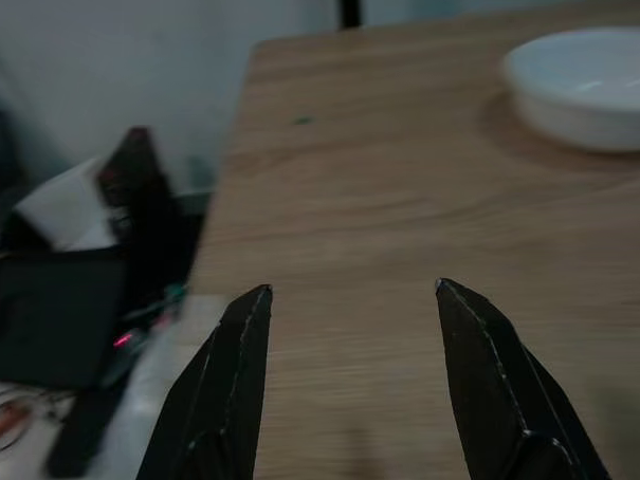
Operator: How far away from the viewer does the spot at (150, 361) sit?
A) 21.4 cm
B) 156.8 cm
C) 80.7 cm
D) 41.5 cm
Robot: C)
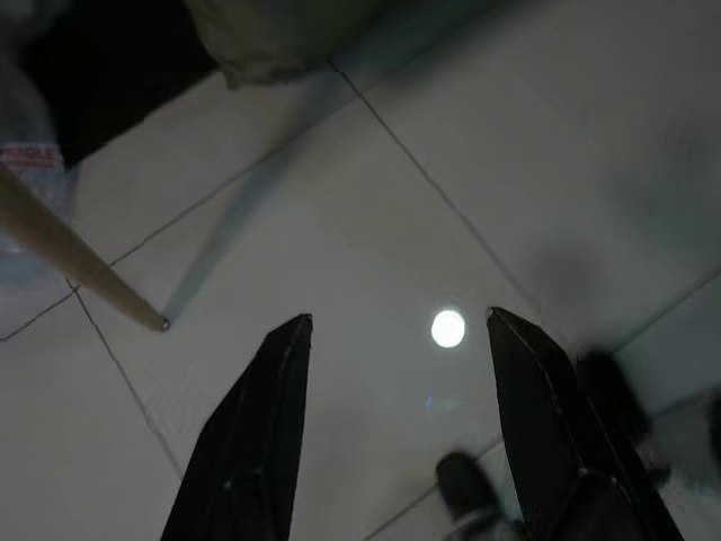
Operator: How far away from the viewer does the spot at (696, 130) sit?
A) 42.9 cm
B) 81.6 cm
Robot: B)
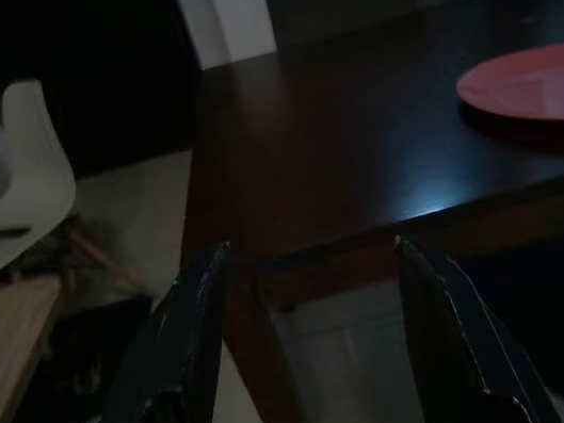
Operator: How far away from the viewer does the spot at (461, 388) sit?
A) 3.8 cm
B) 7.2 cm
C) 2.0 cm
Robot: B)
